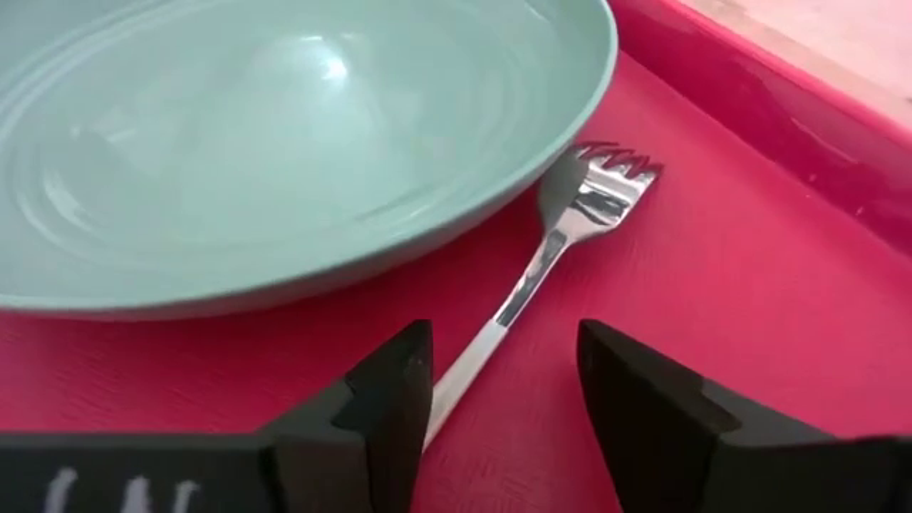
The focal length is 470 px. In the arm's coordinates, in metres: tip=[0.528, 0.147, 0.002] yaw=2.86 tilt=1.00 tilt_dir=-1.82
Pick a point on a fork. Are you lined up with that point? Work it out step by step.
Fork: pixel (549, 257)
Where the gripper would land if it went straight down: (502, 342)
Error right in the picture ≈ 0.013 m
Error up in the picture ≈ 0.021 m
Picture right, in the arm's axes = (cos(yaw), sin(yaw)) = (cos(2.86), sin(2.86)) = (-0.961, 0.278)
Picture up, in the arm's axes = (-sin(yaw), cos(yaw)) = (-0.278, -0.961)
Move = error right × picture right + error up × picture up = 0.013 × (-0.961, 0.278) + 0.021 × (-0.278, -0.961) = (-0.018, -0.017) m
New position = tip + move = (0.528, 0.147) + (-0.018, -0.017) = (0.510, 0.130) m
Distance to move = √((-0.018)² + (-0.017)²) = 0.025 m
Lined up (within 0.02 m)? 0.025 ≥ 0.02, so no
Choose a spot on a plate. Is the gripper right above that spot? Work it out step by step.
Plate: pixel (271, 128)
Where the gripper would land if it went straight down: (502, 342)
Error right in the picture ≈ -0.078 m
Error up in the picture ≈ 0.085 m
Picture right, in the arm's axes = (cos(yaw), sin(yaw)) = (cos(2.86), sin(2.86)) = (-0.961, 0.278)
Picture up, in the arm's axes = (-sin(yaw), cos(yaw)) = (-0.278, -0.961)
Move = error right × picture right + error up × picture up = -0.078 × (-0.961, 0.278) + 0.085 × (-0.278, -0.961) = (0.051, -0.103) m
New position = tip + move = (0.528, 0.147) + (0.051, -0.103) = (0.579, 0.044) m
Distance to move = √(0.051² + (-0.103)²) = 0.115 m
Lined up (within 0.02 m)? 0.115 ≥ 0.02, so no
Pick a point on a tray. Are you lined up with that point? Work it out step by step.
Tray: pixel (741, 271)
Where the gripper would land if it went straight down: (502, 342)
Error right in the picture ≈ 0.065 m
Error up in the picture ≈ 0.021 m
Picture right, in the arm's axes = (cos(yaw), sin(yaw)) = (cos(2.86), sin(2.86)) = (-0.961, 0.278)
Picture up, in the arm's axes = (-sin(yaw), cos(yaw)) = (-0.278, -0.961)
Move = error right × picture right + error up × picture up = 0.065 × (-0.961, 0.278) + 0.021 × (-0.278, -0.961) = (-0.068, -0.002) m
New position = tip + move = (0.528, 0.147) + (-0.068, -0.002) = (0.460, 0.145) m
Distance to move = √((-0.068)² + (-0.002)²) = 0.068 m
Lined up (within 0.02 m)? 0.068 ≥ 0.02, so no
